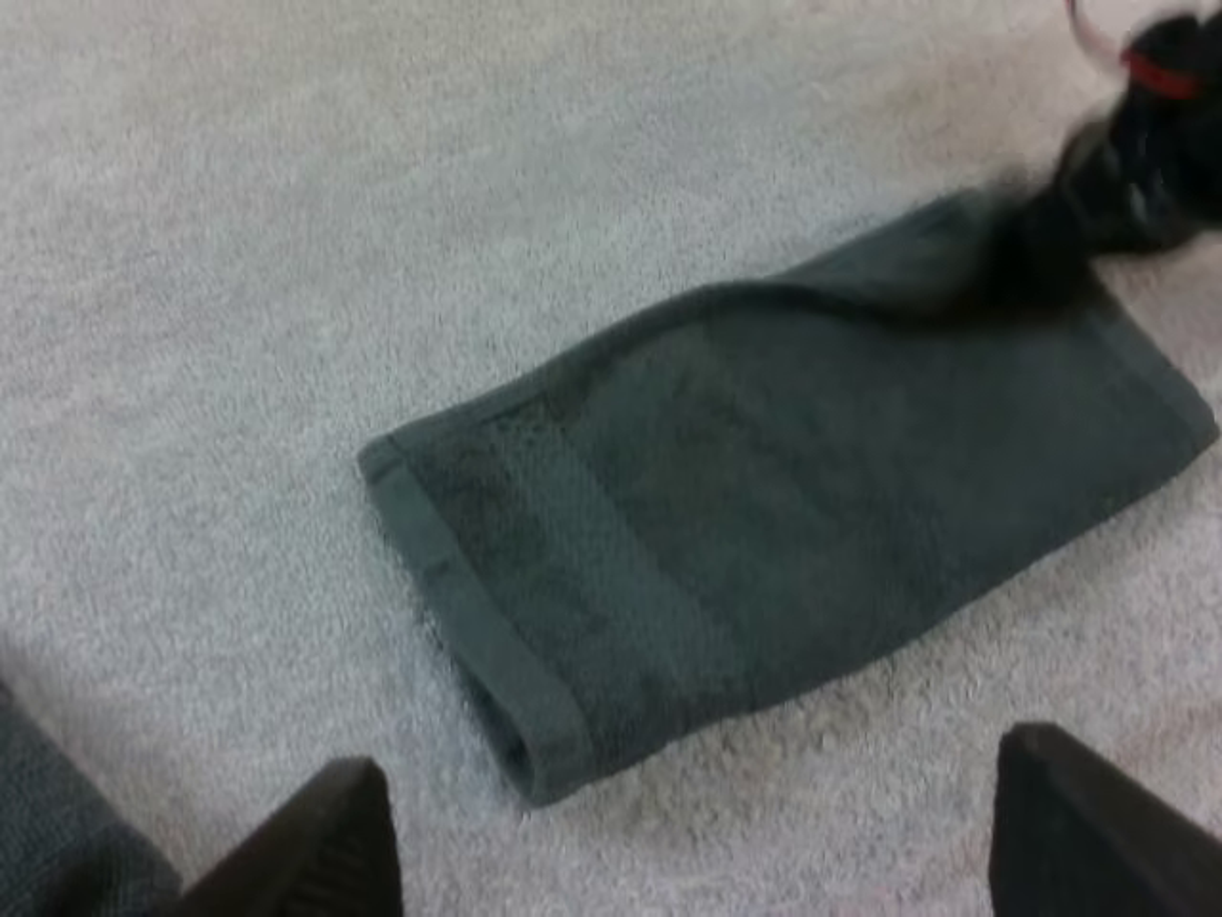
Determine the physical width of the towel at column 739, row 495. -> 0.149m
